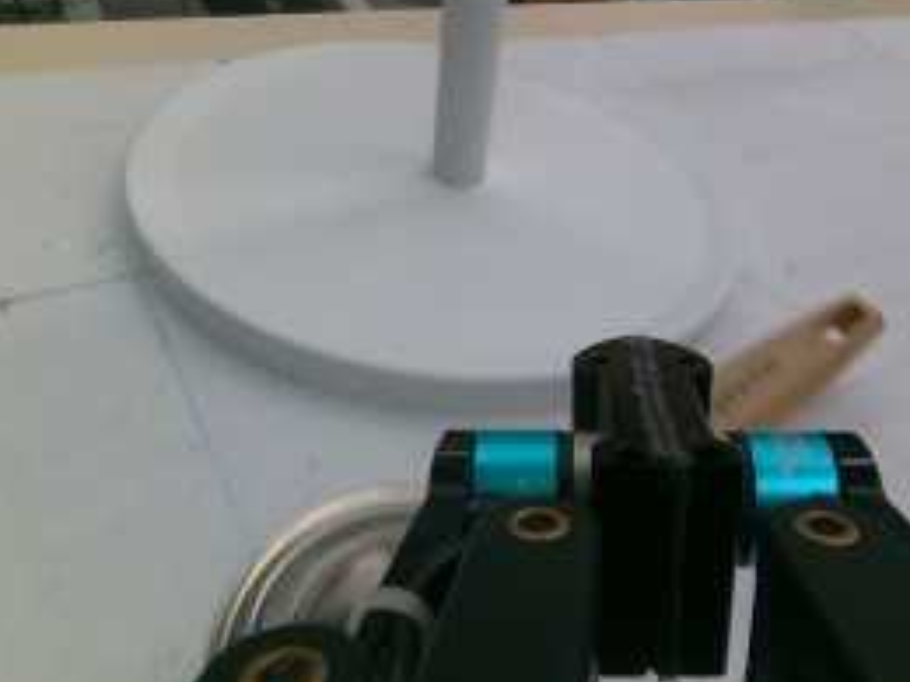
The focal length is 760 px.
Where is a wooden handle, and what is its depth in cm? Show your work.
Pixel: (796, 358)
Opposite edges: (774, 334), (813, 397)
Size in the image = √((813 − 774)² + (397 − 334)²) = 74 px
Real size ≈ 2.0 cm
Depth = focal length × real size ÷ size in the image = 760 × 2.0 ÷ 74 = 20.5 cm
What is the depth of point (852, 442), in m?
0.085
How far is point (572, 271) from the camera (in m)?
0.243
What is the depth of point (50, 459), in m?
0.172
